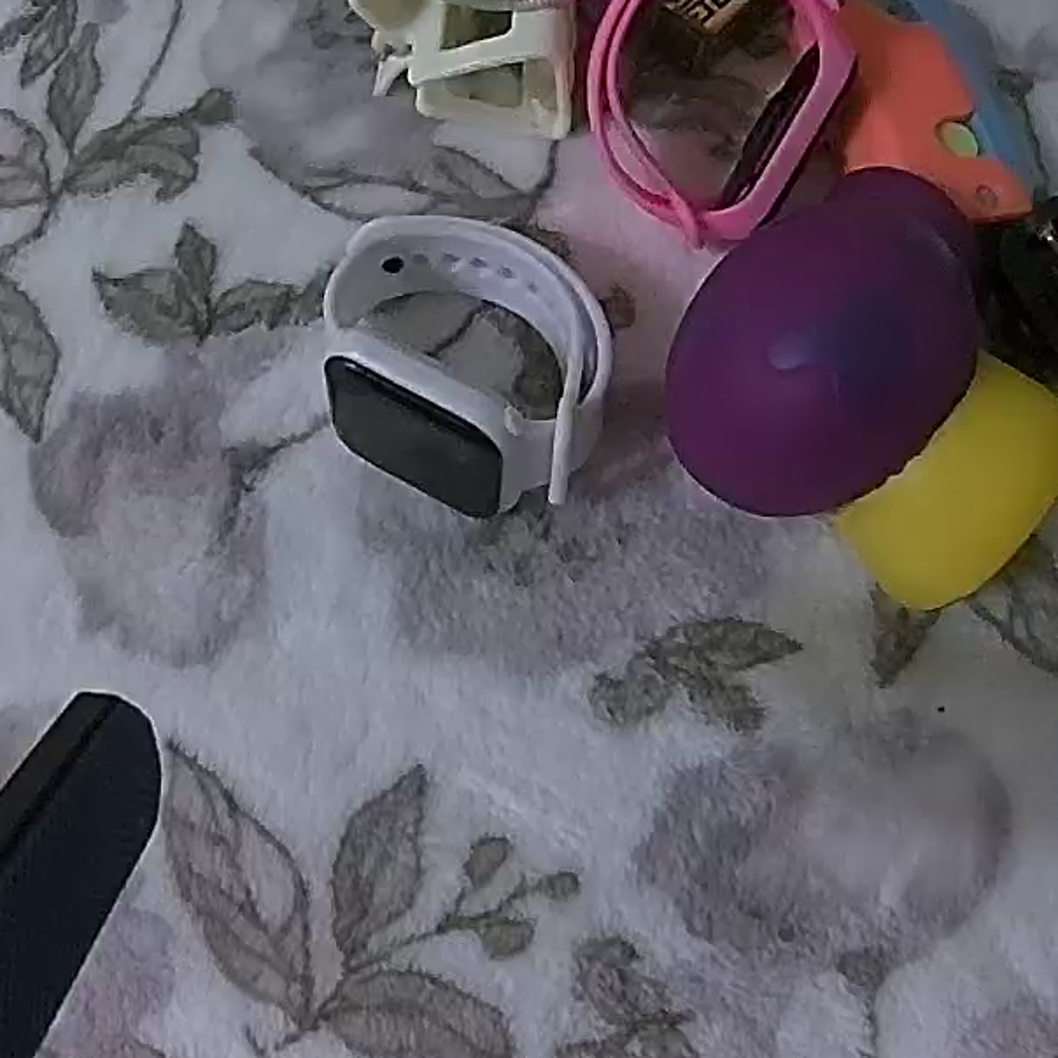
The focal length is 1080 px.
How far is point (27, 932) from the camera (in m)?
0.075
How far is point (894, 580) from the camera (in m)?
0.174
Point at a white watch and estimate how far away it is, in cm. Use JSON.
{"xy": [449, 437], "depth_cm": 18.0}
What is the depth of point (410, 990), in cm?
17.0
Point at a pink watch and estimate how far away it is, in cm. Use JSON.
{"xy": [789, 128], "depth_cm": 20.7}
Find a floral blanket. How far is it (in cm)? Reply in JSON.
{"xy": [613, 1015], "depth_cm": 16.8}
